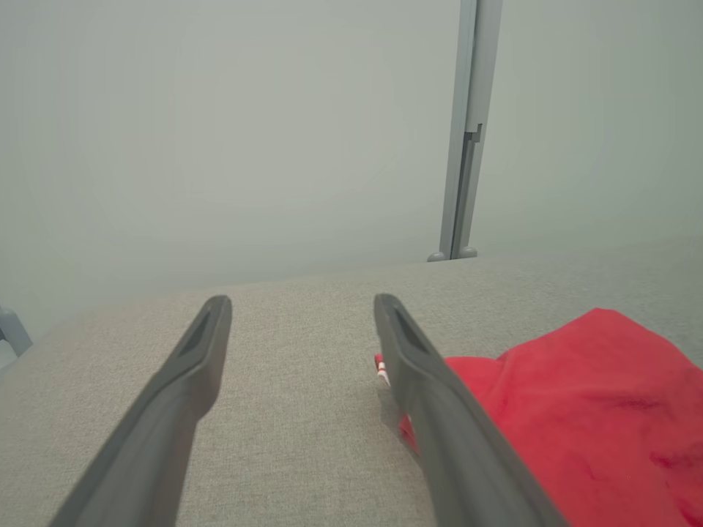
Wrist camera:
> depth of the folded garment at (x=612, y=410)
About 0.225 m.
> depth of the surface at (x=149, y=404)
About 0.063 m.
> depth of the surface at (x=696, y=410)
About 0.226 m.
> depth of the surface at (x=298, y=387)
About 0.294 m.
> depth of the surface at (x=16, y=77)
About 0.519 m.
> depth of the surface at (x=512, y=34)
About 0.683 m.
